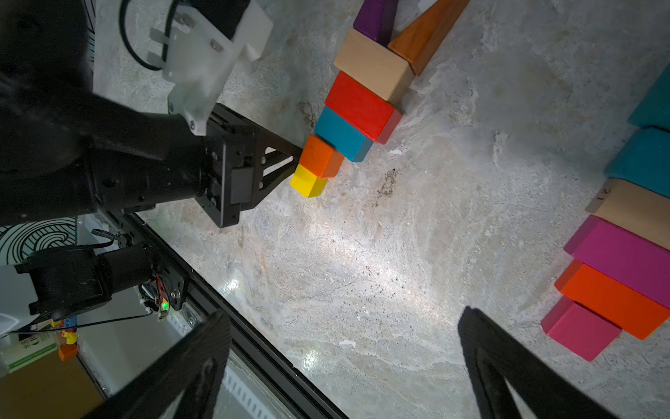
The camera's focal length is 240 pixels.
The distance from the gripper fingertips to the brown-orange block seen at (319, 159) is what? (Unit: centimetres) Return JSON.
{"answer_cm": 15.6}

The distance from the gripper fingertips to the beige block seen at (371, 63) is what? (Unit: centimetres) Return JSON.
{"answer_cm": 18.5}

